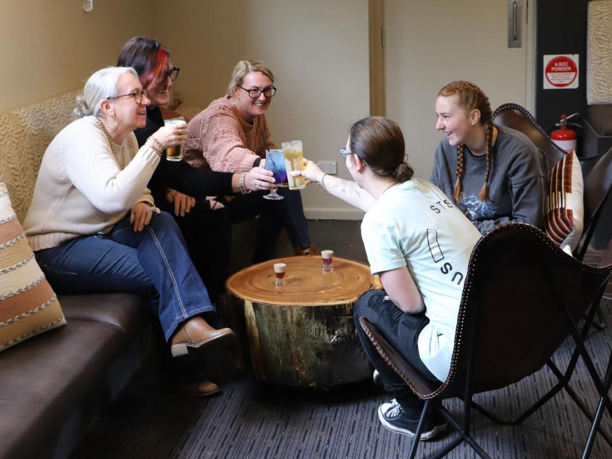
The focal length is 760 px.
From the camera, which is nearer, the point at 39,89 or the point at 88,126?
the point at 88,126

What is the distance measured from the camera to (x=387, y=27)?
190 inches

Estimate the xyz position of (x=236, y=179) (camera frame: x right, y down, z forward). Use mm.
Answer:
(-272, -196, 2951)

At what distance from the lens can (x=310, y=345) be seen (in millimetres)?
2442

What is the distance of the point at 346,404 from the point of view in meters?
2.53

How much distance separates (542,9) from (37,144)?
302 centimetres

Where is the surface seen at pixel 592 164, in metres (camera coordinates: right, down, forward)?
(1.14, -0.26, 3.02)

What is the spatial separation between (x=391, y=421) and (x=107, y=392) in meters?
0.96

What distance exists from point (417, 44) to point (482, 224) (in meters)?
2.39

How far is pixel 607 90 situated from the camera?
14.5 feet

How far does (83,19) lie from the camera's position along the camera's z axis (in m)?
3.72

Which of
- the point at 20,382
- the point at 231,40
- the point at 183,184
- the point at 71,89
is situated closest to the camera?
the point at 20,382

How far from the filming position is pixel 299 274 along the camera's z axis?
8.91 ft

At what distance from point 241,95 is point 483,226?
1.18m

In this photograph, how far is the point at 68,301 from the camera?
250cm

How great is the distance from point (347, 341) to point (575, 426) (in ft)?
2.45

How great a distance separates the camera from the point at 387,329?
82.3 inches

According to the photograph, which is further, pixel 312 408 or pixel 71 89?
pixel 71 89

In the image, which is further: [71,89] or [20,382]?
[71,89]

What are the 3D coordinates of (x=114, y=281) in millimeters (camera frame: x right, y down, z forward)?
(-652, 176, 2560)

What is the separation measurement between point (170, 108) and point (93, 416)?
235 cm

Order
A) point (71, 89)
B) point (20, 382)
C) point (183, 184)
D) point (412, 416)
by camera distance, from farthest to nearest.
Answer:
point (71, 89) → point (183, 184) → point (412, 416) → point (20, 382)

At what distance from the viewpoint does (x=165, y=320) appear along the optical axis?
2518mm
